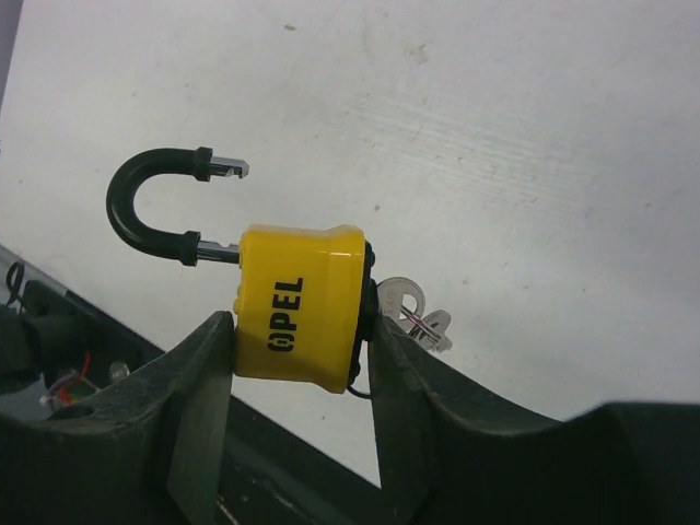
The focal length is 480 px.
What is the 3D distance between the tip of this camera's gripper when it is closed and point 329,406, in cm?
29.8

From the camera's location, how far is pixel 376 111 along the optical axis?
0.400 m

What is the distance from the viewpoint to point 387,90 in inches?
15.58

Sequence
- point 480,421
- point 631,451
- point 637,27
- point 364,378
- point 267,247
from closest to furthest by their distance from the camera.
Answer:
point 631,451 → point 480,421 → point 267,247 → point 637,27 → point 364,378

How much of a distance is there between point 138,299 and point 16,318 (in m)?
0.117

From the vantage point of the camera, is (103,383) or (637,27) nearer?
(637,27)

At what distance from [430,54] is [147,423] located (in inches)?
15.01

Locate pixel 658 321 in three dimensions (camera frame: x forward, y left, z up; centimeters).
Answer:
(33.7, -20.8, -4.0)

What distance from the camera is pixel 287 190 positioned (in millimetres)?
432

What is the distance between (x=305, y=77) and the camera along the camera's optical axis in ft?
1.382

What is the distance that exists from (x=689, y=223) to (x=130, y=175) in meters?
0.345

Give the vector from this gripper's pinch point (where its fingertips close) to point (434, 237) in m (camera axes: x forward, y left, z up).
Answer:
(0.239, -0.082, 0.038)

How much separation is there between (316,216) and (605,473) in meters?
0.393

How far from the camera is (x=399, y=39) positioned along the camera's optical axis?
390 millimetres

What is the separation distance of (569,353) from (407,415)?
30.7 centimetres

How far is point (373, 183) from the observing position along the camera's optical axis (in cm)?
40.3

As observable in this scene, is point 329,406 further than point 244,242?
Yes

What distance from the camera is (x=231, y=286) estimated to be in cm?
45.8

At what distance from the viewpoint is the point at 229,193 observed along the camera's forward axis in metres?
0.456

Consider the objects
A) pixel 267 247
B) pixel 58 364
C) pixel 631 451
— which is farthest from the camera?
pixel 58 364

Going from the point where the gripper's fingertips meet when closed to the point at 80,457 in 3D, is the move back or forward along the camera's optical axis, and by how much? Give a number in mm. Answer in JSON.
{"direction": "back", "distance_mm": 103}

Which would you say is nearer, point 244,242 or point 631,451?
point 631,451

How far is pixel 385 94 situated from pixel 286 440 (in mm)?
321

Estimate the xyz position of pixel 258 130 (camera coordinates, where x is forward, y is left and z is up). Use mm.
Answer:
(441, 86, 124)

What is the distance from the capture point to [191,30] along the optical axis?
463 mm

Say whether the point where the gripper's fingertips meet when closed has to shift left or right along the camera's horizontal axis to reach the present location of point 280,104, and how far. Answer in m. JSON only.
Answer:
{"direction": "left", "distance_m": 0.049}

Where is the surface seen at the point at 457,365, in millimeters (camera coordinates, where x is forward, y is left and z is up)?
(385, -85, -82)
